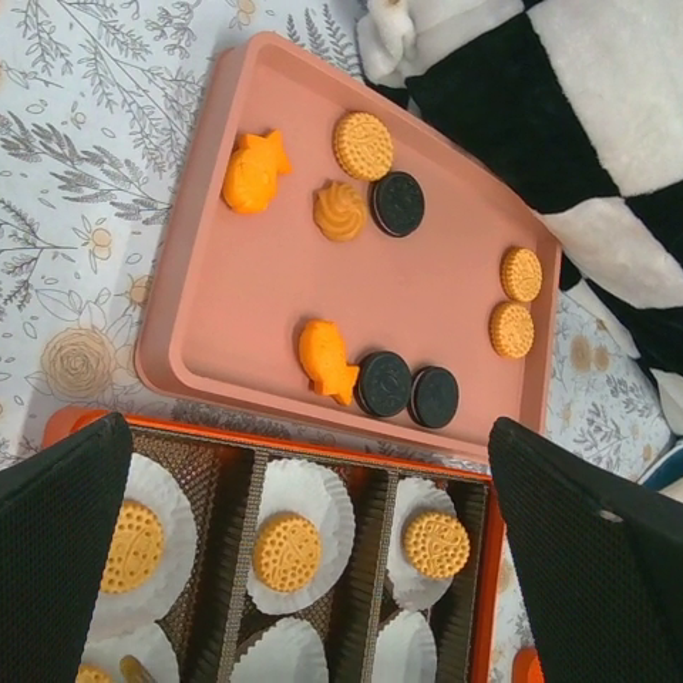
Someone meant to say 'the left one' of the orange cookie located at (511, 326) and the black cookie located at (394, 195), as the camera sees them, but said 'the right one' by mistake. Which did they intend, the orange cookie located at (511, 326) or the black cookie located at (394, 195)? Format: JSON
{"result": "the black cookie"}
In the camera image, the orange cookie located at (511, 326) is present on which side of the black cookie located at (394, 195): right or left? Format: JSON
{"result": "right"}
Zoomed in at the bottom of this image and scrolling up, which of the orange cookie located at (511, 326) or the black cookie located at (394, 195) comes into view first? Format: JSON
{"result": "the orange cookie"}
